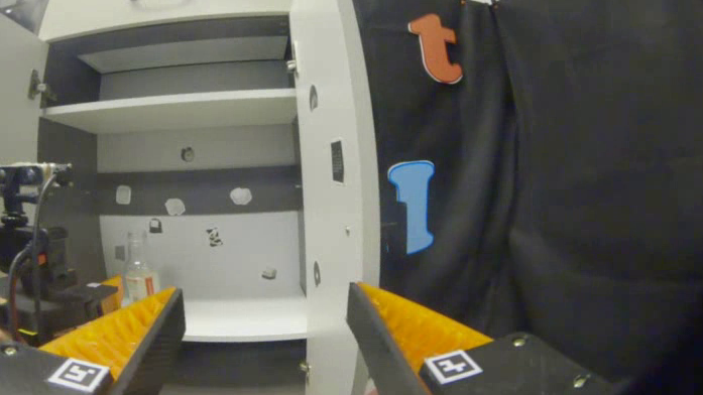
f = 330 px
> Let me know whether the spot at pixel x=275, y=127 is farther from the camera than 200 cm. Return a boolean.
False
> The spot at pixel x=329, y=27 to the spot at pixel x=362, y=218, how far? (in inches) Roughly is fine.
8 in.
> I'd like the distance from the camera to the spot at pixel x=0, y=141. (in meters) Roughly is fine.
0.24 m.
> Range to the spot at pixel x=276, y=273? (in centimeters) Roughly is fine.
77 cm.
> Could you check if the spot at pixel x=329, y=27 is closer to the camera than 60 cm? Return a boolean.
True
